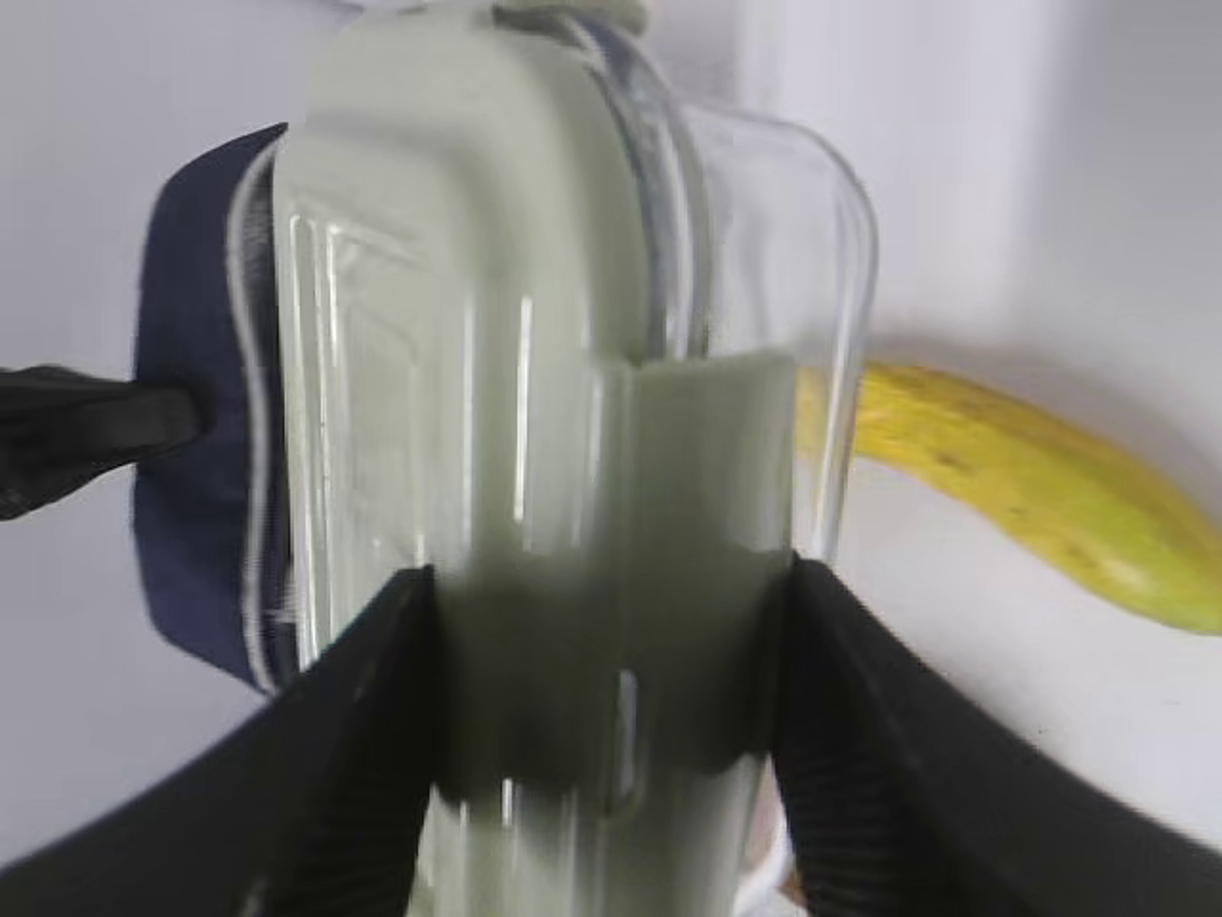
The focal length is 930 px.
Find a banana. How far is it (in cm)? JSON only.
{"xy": [1083, 505], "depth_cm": 25.6}
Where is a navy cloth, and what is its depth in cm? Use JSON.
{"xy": [193, 495], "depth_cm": 41.3}
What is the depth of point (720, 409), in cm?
9.4
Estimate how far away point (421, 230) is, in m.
0.108
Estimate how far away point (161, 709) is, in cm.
79.6
